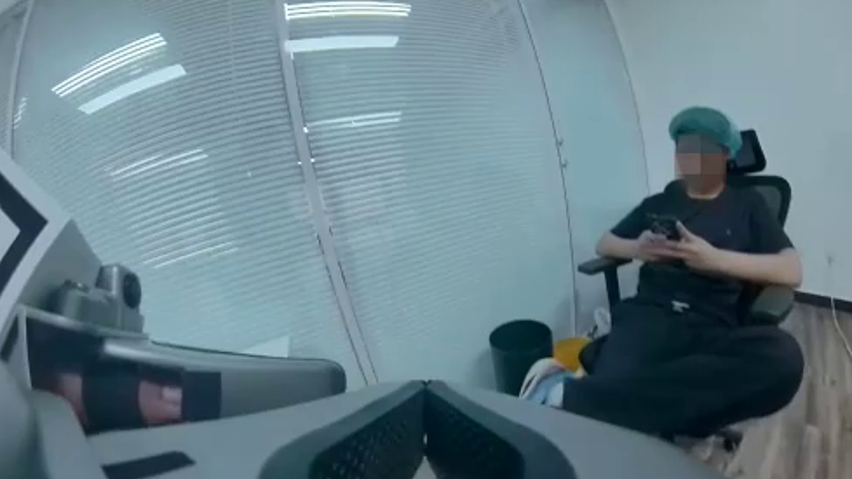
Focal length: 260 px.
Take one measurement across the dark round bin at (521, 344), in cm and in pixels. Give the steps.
Actual span ≈ 18.3 cm
Opposite edges: (494, 361), (551, 351)
Span in the image = √((551 - 494)² + (361 - 351)²) = 58 px
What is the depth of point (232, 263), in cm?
62.3
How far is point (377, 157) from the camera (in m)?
0.762
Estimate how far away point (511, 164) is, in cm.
98.7
